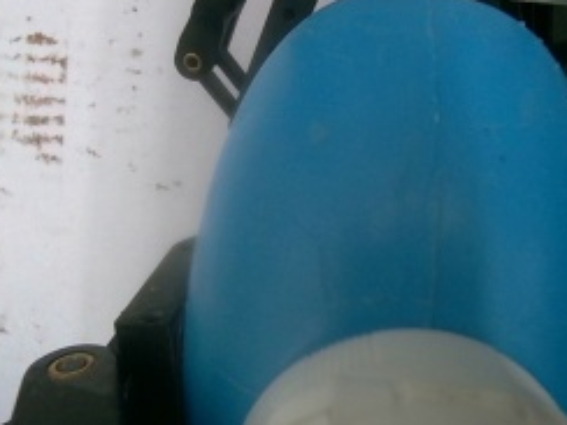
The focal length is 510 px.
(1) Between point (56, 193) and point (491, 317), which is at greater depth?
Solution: Of point (56, 193) and point (491, 317), the more distant from the viewpoint is point (56, 193).
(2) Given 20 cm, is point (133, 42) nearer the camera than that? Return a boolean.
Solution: false
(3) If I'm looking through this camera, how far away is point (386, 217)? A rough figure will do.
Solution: From where the picture was taken, point (386, 217) is about 6 cm away.
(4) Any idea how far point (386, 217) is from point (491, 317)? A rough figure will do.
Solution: Going straight from point (386, 217) to point (491, 317) covers 2 cm.
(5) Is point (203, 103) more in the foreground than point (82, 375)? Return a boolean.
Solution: false
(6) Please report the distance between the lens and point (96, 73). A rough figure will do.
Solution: In camera coordinates, point (96, 73) has a depth of 30 cm.
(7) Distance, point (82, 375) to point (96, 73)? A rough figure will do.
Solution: From point (82, 375) to point (96, 73) it is 26 cm.
